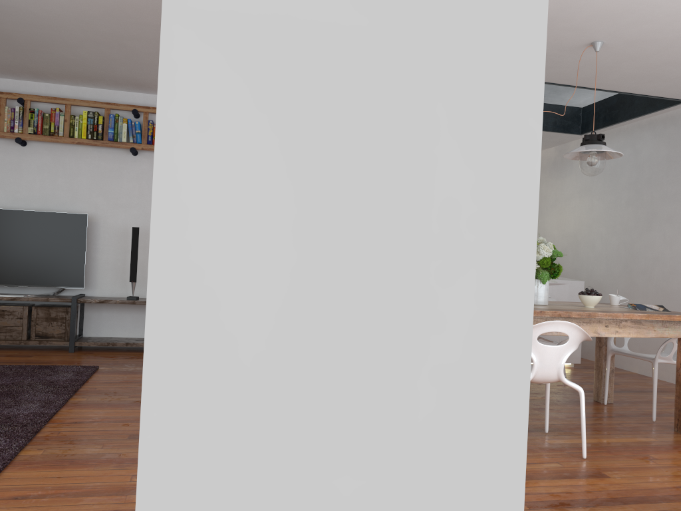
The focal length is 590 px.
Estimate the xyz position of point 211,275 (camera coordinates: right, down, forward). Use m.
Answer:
(-0.24, 0.04, 1.11)

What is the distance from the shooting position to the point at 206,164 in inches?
43.7

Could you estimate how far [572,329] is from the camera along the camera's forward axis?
9.88ft

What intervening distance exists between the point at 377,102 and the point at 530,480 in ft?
7.11

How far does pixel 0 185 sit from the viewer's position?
555 cm

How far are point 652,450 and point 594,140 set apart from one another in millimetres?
1945

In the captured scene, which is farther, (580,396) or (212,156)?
(580,396)

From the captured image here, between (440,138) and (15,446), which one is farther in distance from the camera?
(15,446)

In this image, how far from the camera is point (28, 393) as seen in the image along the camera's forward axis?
371 cm

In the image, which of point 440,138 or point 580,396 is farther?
point 580,396

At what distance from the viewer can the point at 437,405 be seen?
1.21m

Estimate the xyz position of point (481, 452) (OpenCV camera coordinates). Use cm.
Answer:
(30, 41, 124)

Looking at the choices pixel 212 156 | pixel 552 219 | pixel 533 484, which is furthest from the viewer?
pixel 552 219

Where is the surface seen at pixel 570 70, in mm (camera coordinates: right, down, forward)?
(1771, -1423, 4546)

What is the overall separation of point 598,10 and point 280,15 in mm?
3019

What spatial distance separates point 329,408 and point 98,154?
17.4ft

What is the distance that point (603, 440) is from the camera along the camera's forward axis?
3.39 m

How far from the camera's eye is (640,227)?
5.83 metres

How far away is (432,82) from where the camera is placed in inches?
47.6

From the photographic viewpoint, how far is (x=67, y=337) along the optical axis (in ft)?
17.7

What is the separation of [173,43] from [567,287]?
213 inches

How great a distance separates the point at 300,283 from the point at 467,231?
14.4 inches

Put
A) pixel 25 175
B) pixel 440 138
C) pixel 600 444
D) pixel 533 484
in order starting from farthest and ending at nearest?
pixel 25 175, pixel 600 444, pixel 533 484, pixel 440 138
